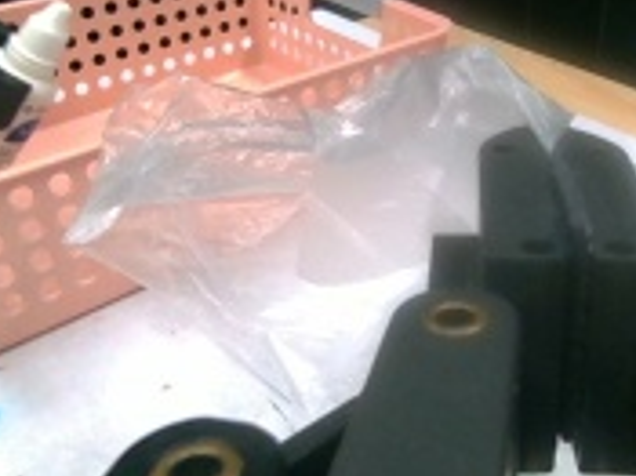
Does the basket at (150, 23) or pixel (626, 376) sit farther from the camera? the basket at (150, 23)
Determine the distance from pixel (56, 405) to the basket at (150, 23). about 293 millimetres
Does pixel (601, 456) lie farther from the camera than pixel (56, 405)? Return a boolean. false
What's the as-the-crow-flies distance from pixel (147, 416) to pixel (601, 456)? about 268 millimetres
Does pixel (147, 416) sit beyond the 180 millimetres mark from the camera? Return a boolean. true
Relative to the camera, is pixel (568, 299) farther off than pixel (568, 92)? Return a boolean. false
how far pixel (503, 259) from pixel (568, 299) about 9 millimetres
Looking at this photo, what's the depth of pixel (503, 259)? about 78 millimetres
